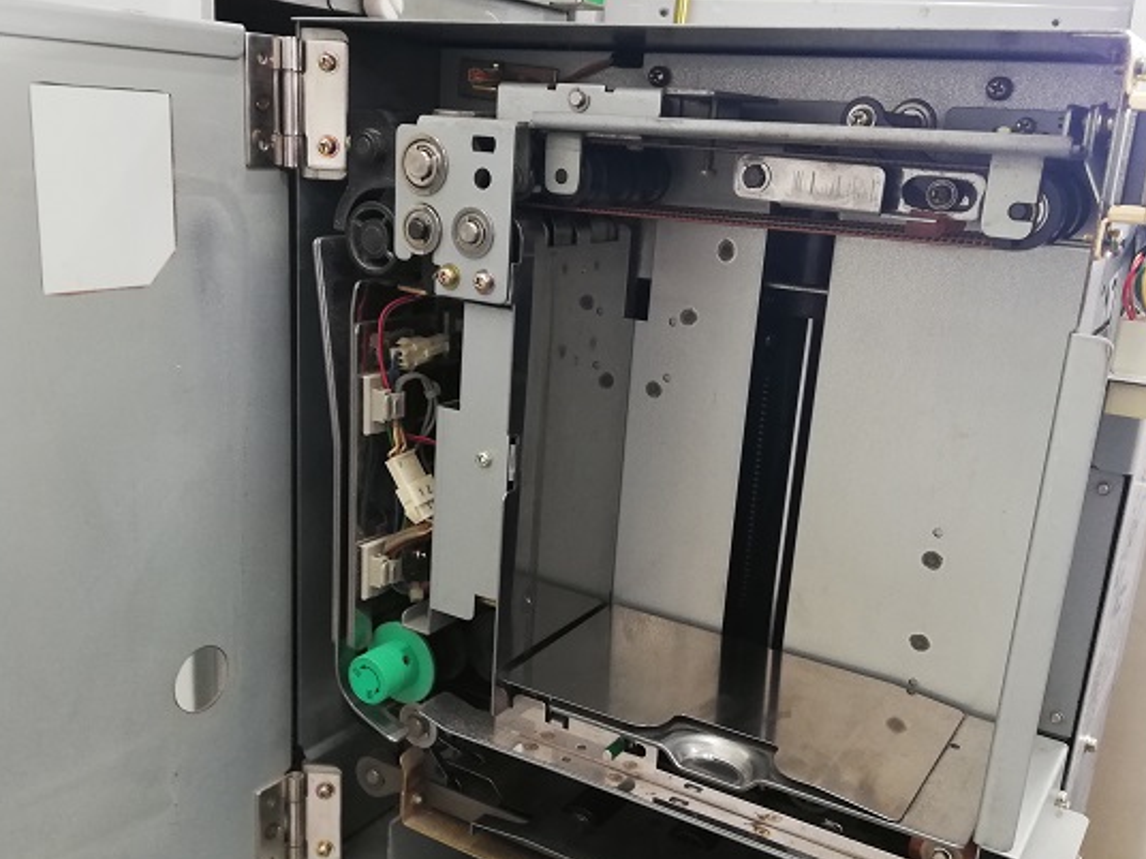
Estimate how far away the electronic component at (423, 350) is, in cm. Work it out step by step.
Opposite edges: (389, 354), (449, 349)
Actual size ≈ 2.5 cm
Apparent size = √((449 − 389)² + (354 − 349)²) = 60 px
Focal length ≈ 1110 px
Depth = focal length × actual size ÷ apparent size = 1110 × 2.5 ÷ 60 = 46.2 cm
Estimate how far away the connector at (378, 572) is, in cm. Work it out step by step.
Opposite edges: (379, 537), (379, 595)
Actual size ≈ 2.6 cm
Apparent size = 595 − 537 = 58 px
Depth = focal length × actual size ÷ apparent size = 1110 × 2.6 ÷ 58 = 49.8 cm
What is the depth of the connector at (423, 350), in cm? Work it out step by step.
Opposite edges: (390, 353), (449, 348)
Actual size ≈ 2.5 cm
Apparent size = √((449 − 390)² + (353 − 348)²) = 59 px
Depth = focal length × actual size ÷ apparent size = 1110 × 2.5 ÷ 59 = 47.0 cm
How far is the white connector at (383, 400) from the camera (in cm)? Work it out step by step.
Opposite edges: (375, 373), (375, 434)
Actual size ≈ 2.6 cm
Apparent size = 434 − 373 = 61 px
Depth = focal length × actual size ÷ apparent size = 1110 × 2.6 ÷ 61 = 47.3 cm
